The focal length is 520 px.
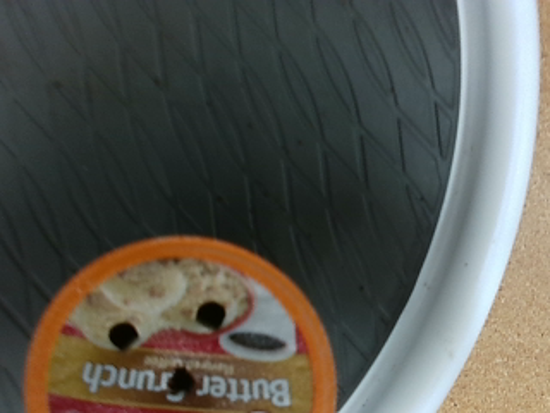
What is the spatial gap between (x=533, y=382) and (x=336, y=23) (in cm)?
27.3

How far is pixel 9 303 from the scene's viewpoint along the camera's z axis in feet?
0.429

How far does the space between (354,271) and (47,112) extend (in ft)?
0.280

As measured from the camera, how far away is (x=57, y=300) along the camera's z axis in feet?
0.279

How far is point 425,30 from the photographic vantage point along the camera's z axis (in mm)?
132

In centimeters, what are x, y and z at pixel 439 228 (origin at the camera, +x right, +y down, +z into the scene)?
(3.8, 0.5, 13.0)

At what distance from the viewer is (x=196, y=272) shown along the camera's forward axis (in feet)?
0.284

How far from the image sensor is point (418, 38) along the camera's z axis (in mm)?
132

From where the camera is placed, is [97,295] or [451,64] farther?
[451,64]

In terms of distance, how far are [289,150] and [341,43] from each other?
0.029m

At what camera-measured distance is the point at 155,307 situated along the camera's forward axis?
87 mm

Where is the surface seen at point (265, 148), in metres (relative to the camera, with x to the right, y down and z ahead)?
(-0.004, -0.014, 0.131)

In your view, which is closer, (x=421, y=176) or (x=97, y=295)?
(x=97, y=295)

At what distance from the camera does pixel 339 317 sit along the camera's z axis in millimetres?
131

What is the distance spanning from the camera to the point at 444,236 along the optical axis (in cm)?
12.9

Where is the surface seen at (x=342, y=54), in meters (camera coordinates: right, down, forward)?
(0.015, -0.038, 0.131)

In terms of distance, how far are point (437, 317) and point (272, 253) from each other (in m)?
0.042

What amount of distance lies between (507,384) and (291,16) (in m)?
0.272

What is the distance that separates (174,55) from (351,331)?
0.081 meters

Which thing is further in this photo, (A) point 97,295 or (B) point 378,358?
(B) point 378,358

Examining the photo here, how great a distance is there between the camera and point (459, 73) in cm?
13.1
